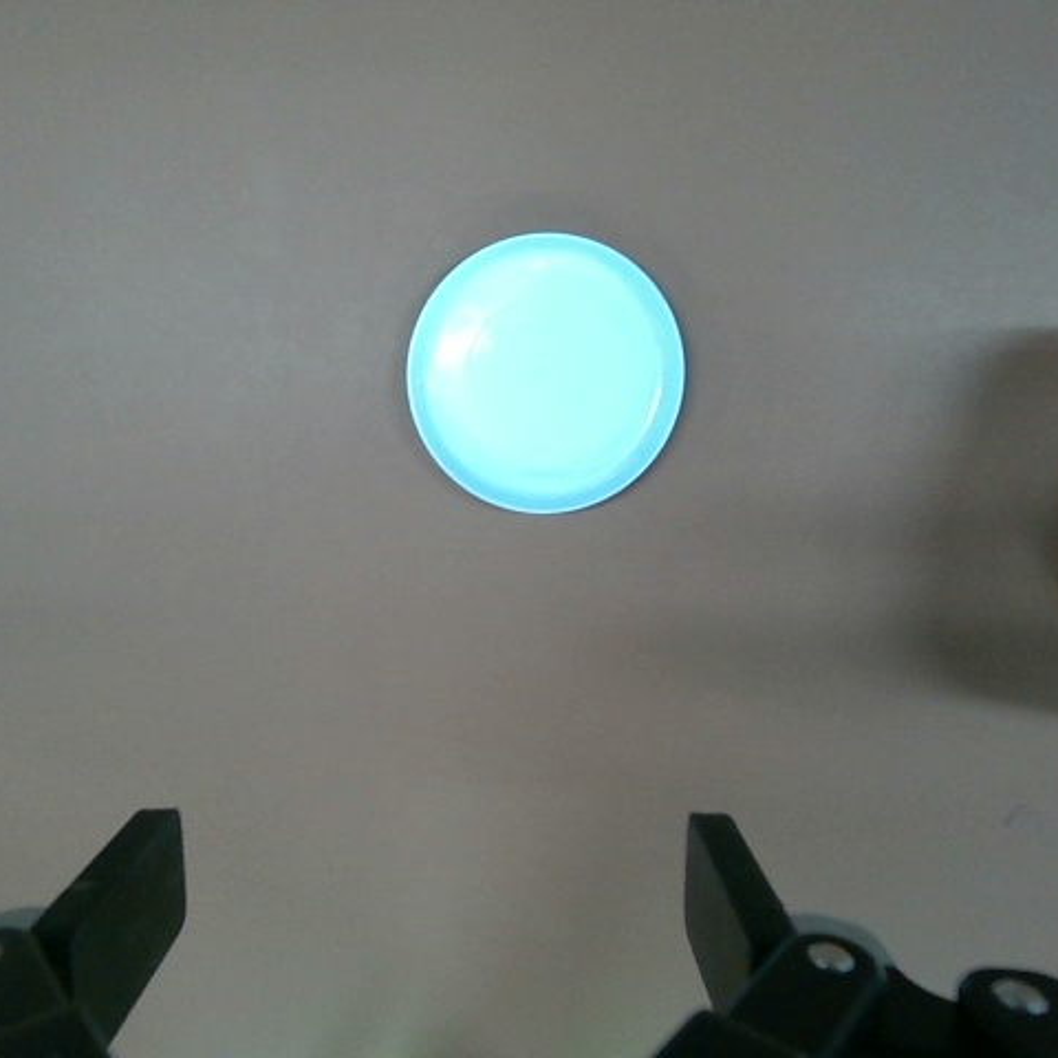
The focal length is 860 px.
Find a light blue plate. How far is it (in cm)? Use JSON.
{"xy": [547, 369], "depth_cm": 58.3}
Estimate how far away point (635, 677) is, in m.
0.618
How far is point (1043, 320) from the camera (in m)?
0.556
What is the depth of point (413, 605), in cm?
62.5
